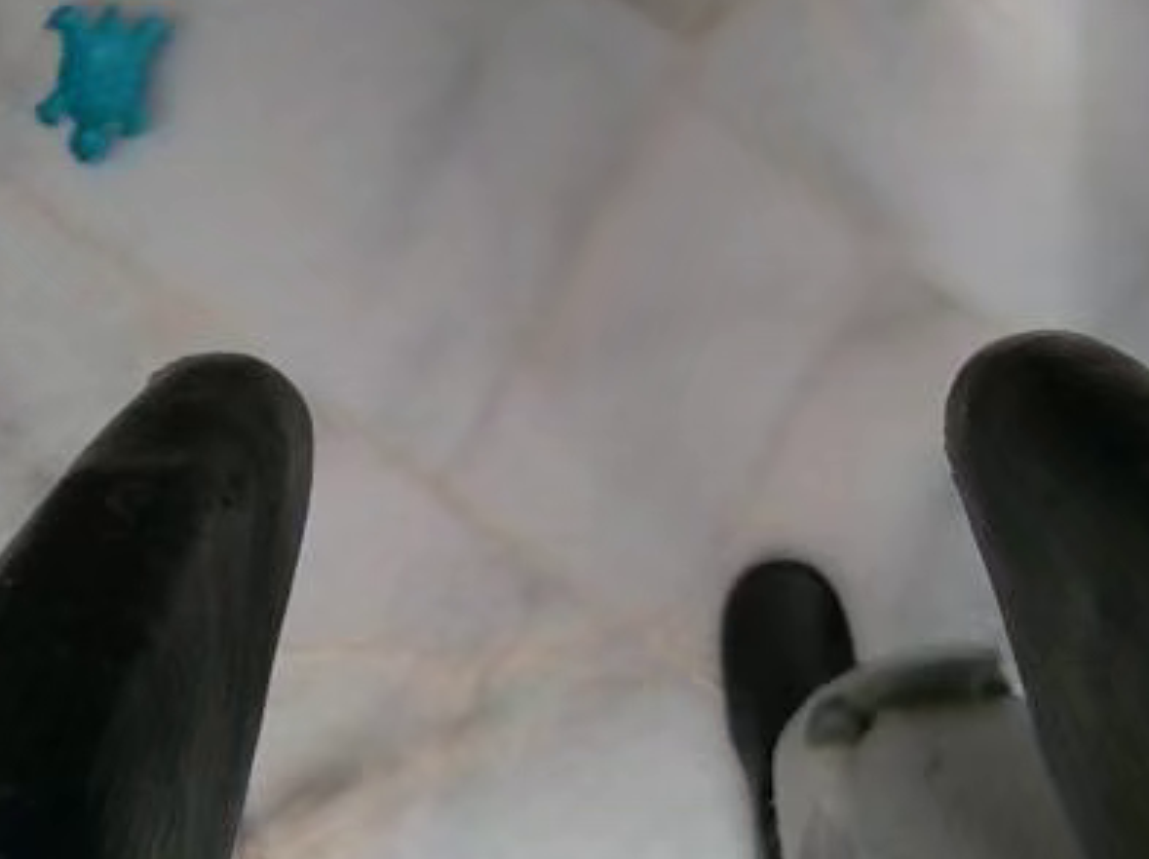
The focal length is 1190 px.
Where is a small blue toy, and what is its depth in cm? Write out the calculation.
Position in the image: (103, 77)
Endpoints: (80, 162), (113, 7)
Size in pixels = √((113 - 80)² + (162 - 7)²) = 158 px
Actual size ≈ 9.0 cm
Depth = focal length × actual size / size in pixels = 1190 × 9.0 / 158 = 67.8 cm
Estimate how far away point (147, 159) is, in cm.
67.9
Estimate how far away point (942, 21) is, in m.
0.648
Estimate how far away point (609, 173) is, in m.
0.654
